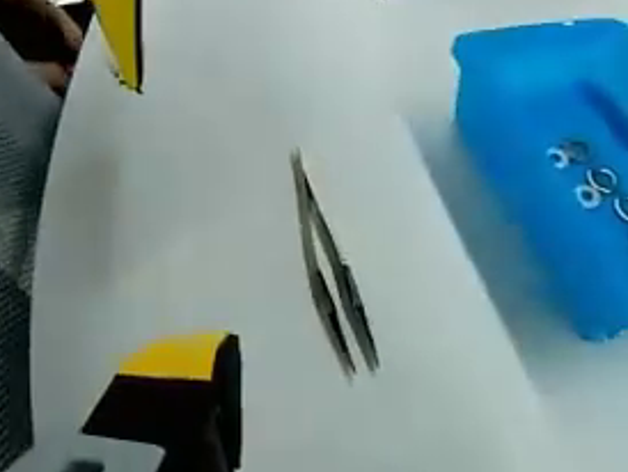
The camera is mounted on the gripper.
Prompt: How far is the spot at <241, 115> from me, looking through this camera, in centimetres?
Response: about 28.3 cm

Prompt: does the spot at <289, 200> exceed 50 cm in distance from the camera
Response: no

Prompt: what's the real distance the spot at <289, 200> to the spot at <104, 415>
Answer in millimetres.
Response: about 151 mm

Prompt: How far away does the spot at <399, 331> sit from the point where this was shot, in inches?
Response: about 7.9 in

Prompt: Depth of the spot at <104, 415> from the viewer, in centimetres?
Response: about 12.1 cm

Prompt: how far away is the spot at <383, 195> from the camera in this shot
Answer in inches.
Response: about 9.5 in

